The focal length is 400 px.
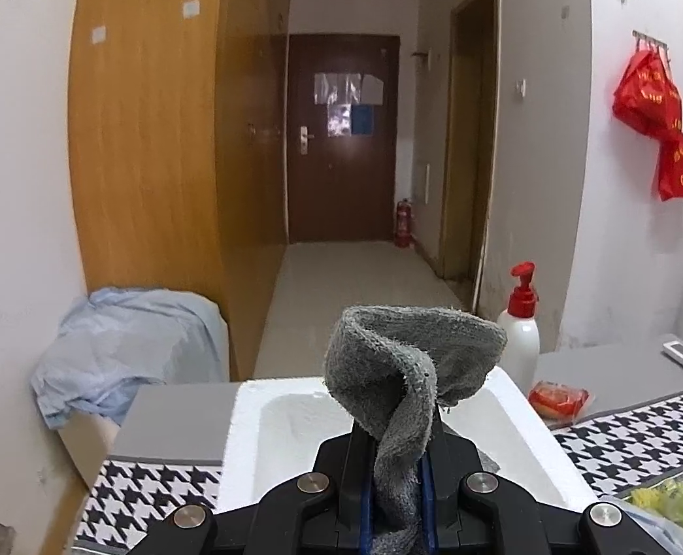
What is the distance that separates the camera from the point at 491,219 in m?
2.080

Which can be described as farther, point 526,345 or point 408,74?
point 408,74

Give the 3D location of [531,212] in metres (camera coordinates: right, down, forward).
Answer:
(0.834, -0.300, 1.627)

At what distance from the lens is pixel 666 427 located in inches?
14.34

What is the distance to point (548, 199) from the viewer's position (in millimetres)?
1480

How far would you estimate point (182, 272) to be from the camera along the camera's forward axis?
1.384m

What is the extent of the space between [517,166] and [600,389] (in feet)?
4.996

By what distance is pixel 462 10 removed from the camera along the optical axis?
2184 millimetres

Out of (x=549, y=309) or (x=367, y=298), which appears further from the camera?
(x=367, y=298)

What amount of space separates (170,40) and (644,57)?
5.480 ft

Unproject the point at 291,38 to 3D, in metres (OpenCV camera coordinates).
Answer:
(-0.541, -2.247, 3.313)

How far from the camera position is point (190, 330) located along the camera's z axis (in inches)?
48.07

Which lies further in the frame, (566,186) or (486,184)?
(486,184)

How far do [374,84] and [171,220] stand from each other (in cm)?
286.6

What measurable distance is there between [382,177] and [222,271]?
107.47 inches

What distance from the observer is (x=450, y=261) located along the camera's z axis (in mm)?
2940

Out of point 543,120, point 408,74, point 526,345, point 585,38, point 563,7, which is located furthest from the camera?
point 408,74

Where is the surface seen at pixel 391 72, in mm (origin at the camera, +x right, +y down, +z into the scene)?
(424, -1963, 3468)

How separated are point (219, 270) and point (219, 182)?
0.309 m

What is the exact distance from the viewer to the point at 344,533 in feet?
0.219

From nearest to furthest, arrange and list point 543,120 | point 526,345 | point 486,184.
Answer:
point 526,345 < point 543,120 < point 486,184

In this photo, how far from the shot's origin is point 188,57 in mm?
1124

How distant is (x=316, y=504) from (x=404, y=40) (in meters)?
4.065
